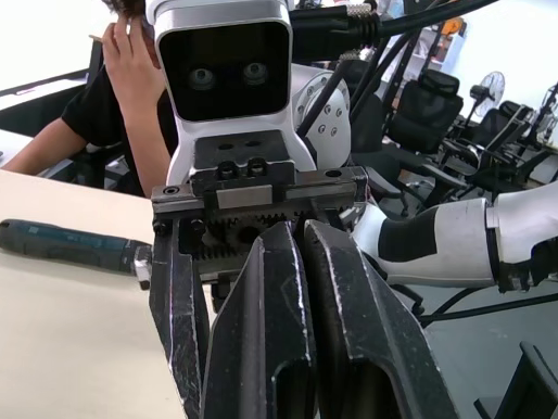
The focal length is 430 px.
Q: For this image, determine the depth of the spot at pixel (x=469, y=230).
A: Around 32.1 cm
Q: I'm trying to tell which is farther from the camera, the spot at pixel (x=224, y=169) or the spot at pixel (x=334, y=392).
A: The spot at pixel (x=224, y=169)
Q: Checking: how far is the spot at pixel (x=357, y=169) from my camera right now?
A: Around 15.8 cm
Q: What's the range from the camera to the spot at pixel (x=66, y=124)?
A: Around 104.5 cm
Q: Which is closer to where the photo was taken from, the spot at pixel (x=56, y=161) or the spot at pixel (x=525, y=394)?
A: The spot at pixel (x=525, y=394)
